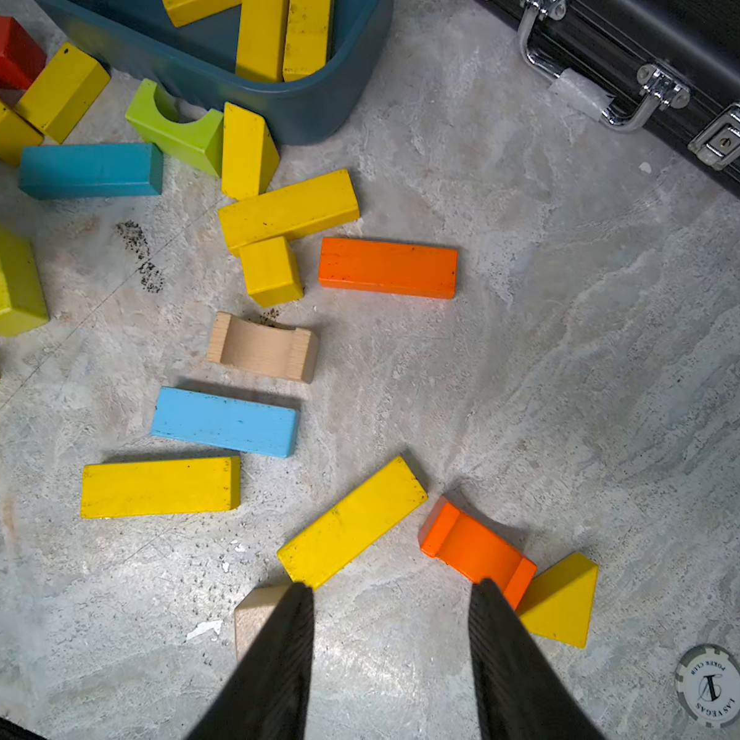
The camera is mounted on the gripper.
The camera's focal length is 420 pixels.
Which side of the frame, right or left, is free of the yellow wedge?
left
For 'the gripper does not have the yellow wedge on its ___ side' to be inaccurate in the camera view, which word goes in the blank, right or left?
right
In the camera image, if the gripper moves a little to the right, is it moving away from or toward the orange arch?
toward
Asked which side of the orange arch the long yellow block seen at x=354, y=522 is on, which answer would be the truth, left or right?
left
